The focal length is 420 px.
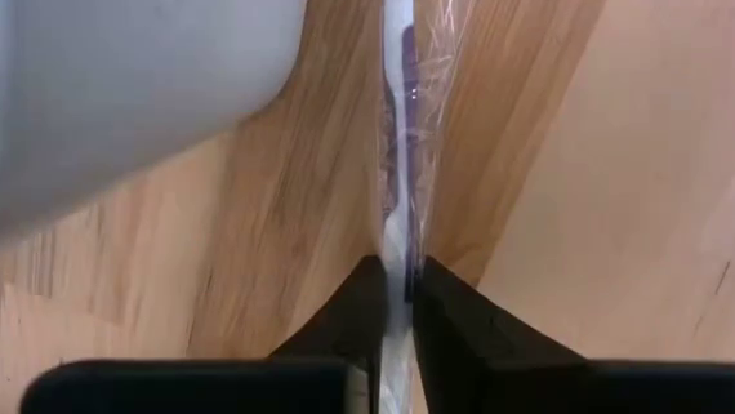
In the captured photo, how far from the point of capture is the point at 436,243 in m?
0.10

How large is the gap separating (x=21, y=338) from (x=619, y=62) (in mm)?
173

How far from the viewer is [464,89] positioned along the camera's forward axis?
0.292 feet

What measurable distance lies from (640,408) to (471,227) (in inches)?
2.46

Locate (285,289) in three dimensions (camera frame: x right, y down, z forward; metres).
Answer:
(-0.021, 0.021, 0.107)

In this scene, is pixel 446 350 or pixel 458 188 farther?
pixel 458 188

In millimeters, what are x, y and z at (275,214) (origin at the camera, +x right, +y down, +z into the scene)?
(-22, 2, 102)

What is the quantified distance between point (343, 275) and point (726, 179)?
0.09m

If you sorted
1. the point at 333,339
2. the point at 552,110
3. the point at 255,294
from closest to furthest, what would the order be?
the point at 333,339 → the point at 552,110 → the point at 255,294

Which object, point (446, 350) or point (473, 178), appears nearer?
point (446, 350)

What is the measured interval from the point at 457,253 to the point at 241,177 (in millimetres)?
55

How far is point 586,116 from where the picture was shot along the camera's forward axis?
0.287 feet

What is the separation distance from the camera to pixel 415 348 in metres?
0.10

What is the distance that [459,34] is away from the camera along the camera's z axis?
0.283 feet

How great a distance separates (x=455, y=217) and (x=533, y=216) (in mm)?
17

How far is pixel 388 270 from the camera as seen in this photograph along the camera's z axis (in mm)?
101

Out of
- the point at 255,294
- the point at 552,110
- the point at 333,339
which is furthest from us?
the point at 255,294

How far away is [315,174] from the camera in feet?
0.32

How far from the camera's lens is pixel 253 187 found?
101mm

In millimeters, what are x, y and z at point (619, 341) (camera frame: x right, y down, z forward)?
(61, 32, 101)

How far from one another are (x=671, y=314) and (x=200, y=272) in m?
0.12

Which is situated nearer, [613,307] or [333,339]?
[333,339]

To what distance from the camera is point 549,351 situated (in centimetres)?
6.1
